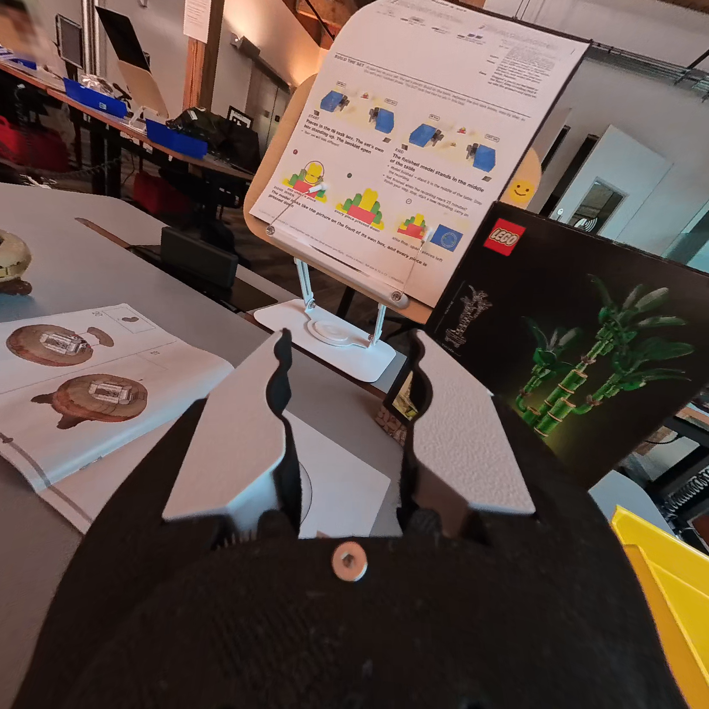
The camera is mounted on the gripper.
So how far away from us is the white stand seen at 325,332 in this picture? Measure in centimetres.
about 49.9 cm
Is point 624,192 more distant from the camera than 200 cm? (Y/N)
Y
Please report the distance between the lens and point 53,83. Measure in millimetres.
about 2295 mm
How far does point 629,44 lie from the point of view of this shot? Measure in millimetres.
about 2974 mm
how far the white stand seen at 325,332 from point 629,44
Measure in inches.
about 190.3 in
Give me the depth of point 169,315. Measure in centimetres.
about 39.3 cm
